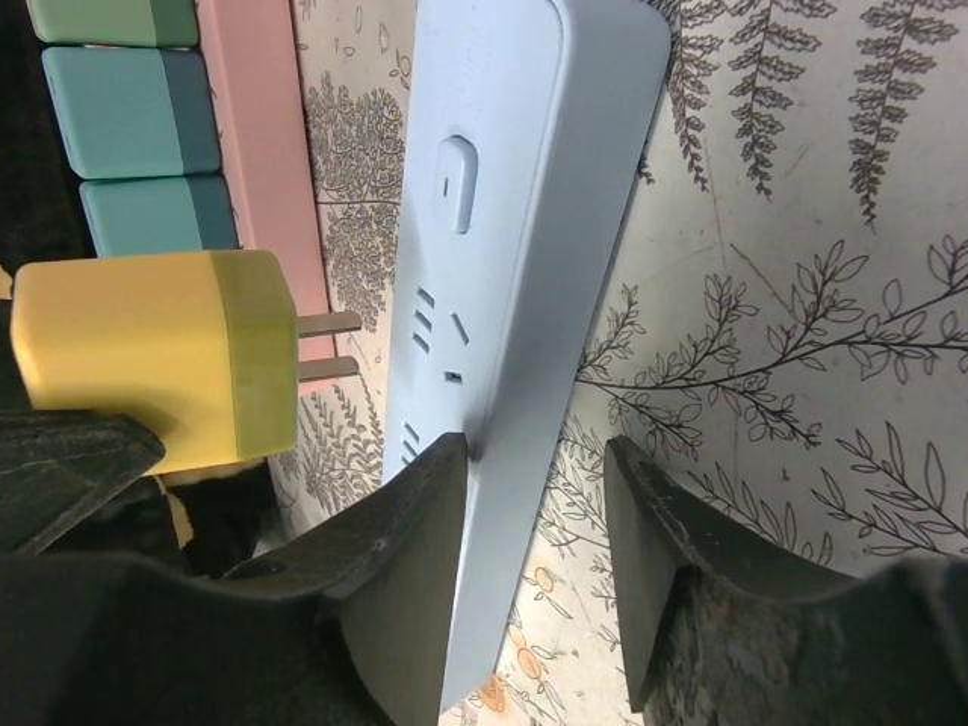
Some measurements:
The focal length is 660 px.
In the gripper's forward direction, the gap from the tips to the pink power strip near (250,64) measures 0.141 m.
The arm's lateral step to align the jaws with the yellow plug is 0.066 m left.
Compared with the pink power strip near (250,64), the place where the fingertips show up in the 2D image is lower.
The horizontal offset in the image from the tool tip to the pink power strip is 0.098 m left.
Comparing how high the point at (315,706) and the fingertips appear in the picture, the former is lower.
